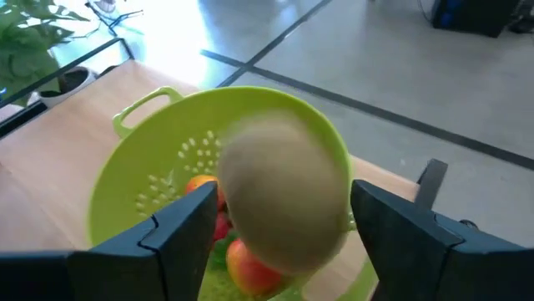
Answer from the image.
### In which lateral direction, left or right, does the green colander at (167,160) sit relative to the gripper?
left

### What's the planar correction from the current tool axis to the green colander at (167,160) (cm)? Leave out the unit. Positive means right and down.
-8.5, 2.4

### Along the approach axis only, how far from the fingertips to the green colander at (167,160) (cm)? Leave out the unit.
9.4

